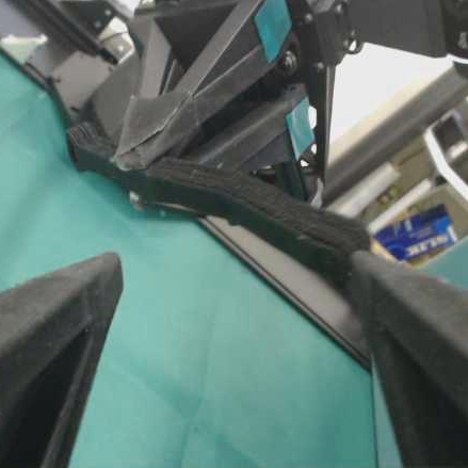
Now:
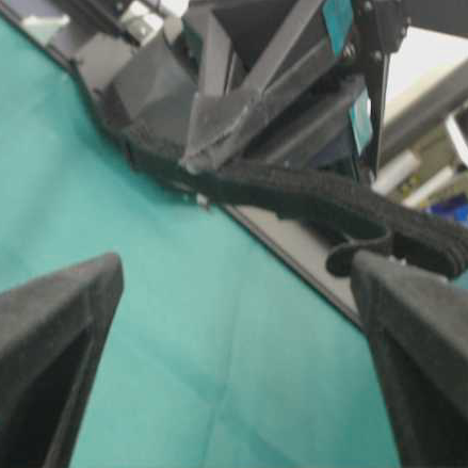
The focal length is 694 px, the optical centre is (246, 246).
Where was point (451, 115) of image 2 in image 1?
[429, 128]
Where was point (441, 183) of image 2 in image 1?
[420, 195]
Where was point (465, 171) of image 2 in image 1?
[443, 183]
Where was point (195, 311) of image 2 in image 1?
[171, 325]
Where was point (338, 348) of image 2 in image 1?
[314, 359]
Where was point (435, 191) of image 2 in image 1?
[414, 202]
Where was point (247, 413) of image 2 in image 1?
[223, 424]
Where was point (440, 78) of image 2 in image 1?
[418, 92]
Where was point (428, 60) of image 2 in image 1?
[406, 74]
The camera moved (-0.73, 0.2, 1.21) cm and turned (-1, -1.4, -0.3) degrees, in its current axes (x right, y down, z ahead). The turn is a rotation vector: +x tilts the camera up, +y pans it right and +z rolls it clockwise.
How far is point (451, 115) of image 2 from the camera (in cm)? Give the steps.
Same point in image 1: (429, 128)
Lens distortion: small
Without the rotation = (429, 128) rotated by (1, 1.4, 0.3) degrees = (449, 116)
Disparity in x = 449 - 451 = -2 px, too small to triangulate
Depth by eye ~ 257.8 cm
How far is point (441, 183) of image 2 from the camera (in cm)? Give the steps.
Same point in image 1: (420, 195)
Lens distortion: small
Without the rotation = (420, 195) rotated by (1, 1.4, 0.3) degrees = (439, 183)
Disparity in x = 439 - 441 = -2 px, too small to triangulate
Depth by eye ~ 240.7 cm
